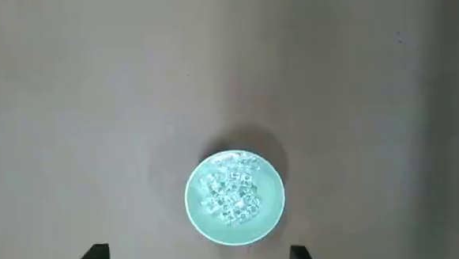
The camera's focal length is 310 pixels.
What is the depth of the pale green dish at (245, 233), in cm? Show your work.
Real size ≈ 13.6 cm
Opposite edges: (185, 198), (284, 198)
Size in the image = 284 - 185 = 99 px
Depth = focal length × real size / size in the image = 310 × 13.6 / 99 = 42.6 cm
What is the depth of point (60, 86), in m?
0.435
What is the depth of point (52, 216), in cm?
46.8
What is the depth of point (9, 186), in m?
0.461
